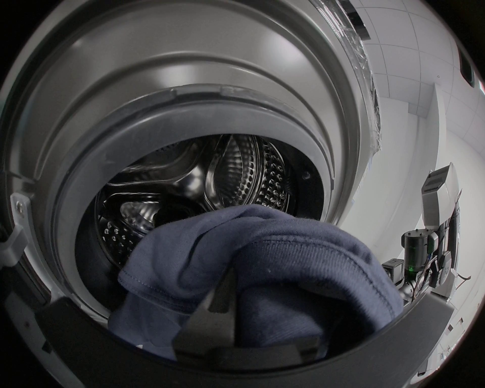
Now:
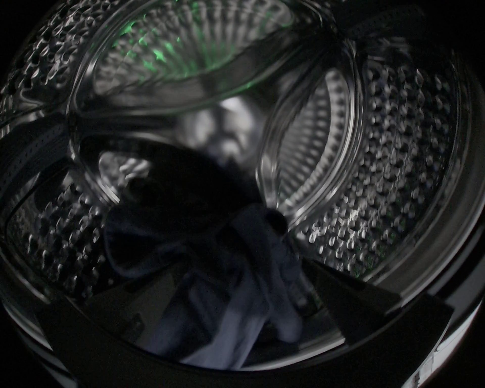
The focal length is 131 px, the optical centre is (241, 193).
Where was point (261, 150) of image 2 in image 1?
[205, 189]
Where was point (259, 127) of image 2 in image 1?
[201, 180]
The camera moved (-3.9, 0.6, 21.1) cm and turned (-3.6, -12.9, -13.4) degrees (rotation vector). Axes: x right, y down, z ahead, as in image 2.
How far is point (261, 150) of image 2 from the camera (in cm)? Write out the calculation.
Match in image 1: (205, 189)
Lens distortion: small
Without the rotation = (205, 189) rotated by (3.6, 12.9, 13.4) degrees = (238, 176)
Disparity in y = 176 - 150 = 26 px
Pixels from centre = 176 - 193 = -17 px
Depth = (focal length × move down - pixels from centre × move ahead) / disparity = (131 × 0.6 - (-17) × 21.1) / 26 = (78.6 - (-358.7)) / 26 = 437.3 / 26 = 16.8 cm
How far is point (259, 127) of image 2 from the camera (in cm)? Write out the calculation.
Match in image 1: (201, 180)
Lens distortion: too large to triangulate
Depth ≈ 14.6 cm
